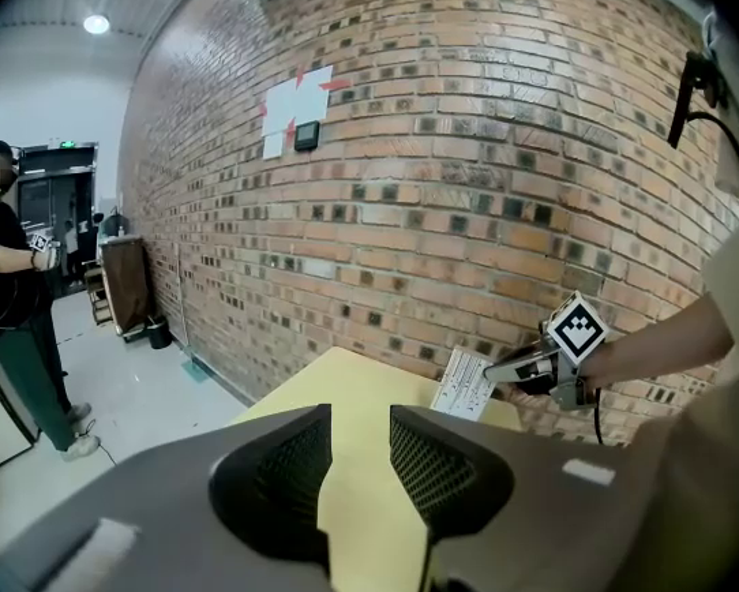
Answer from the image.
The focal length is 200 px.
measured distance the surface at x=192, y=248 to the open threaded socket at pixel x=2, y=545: Not in this picture
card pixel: x=466, y=385
